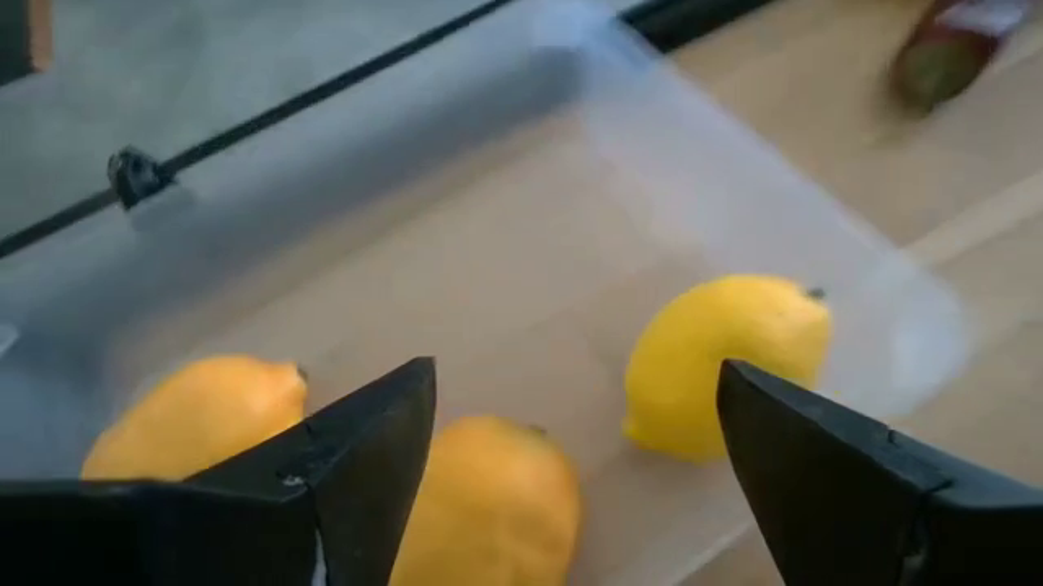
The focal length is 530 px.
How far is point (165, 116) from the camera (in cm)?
169.6
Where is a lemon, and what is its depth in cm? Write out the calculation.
Position in the image: (752, 318)
Opposite edges: (625, 434), (810, 292)
Size in the image = sqrt((810 - 625)^2 + (434 - 292)^2) = 233 px
True size: about 7.1 cm
Distance = focal length * true size / size in the image = 530 * 7.1 / 233 = 16.2 cm
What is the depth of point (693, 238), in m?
0.22
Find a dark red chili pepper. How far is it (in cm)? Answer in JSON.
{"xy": [965, 26], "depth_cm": 21.2}
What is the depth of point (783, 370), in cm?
14.5
